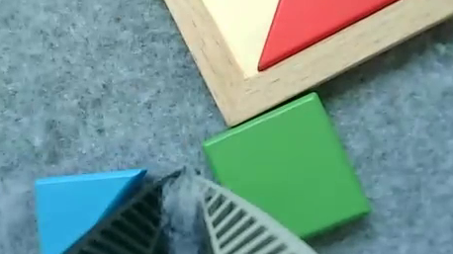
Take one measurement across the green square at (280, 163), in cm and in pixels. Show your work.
Actual size: about 3.4 cm
Endpoints: (259, 117), (312, 234)
Size in pixels = sqrt((312 - 259)^2 + (234 - 117)^2) = 128 px
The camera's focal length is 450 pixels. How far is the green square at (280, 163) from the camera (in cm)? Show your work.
Depth = focal length * actual size / size in pixels = 450 * 3.4 / 128 = 12.0 cm
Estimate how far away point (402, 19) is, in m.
0.12
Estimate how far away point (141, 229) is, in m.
0.11
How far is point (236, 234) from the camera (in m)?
0.10
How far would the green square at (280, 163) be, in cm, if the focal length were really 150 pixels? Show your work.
Depth = focal length * actual size / size in pixels = 150 * 3.4 / 128 = 4.0 cm
